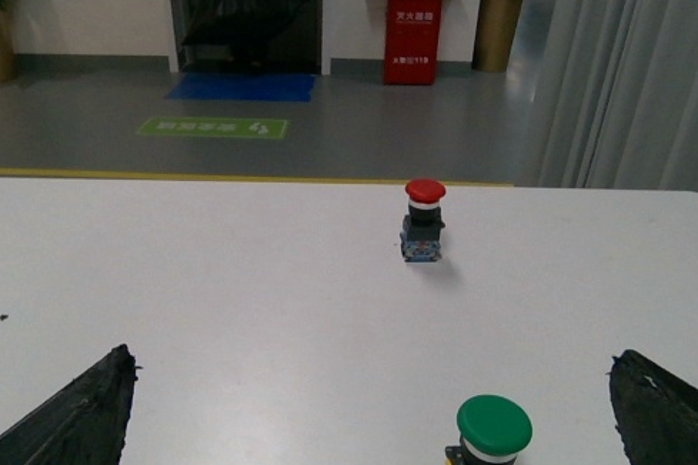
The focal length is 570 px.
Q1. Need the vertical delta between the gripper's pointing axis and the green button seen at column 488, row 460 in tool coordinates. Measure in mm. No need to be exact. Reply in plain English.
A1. Looking through the wrist camera, the vertical separation between the gripper's forward line and the green button seen at column 488, row 460 is 170 millimeters down.

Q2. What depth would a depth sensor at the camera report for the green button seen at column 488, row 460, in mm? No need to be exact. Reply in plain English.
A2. The estimated depth of the green button seen at column 488, row 460 from the camera is 285 millimeters.

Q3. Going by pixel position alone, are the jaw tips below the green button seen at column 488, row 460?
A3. No.

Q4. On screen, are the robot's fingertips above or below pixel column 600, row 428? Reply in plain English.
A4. In the picture, the robot's fingertips are above pixel column 600, row 428.

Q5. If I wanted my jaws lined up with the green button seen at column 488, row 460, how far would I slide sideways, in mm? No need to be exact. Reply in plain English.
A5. The off-center distance of the green button seen at column 488, row 460 from the gripper centerline is 78 millimeters to the right.

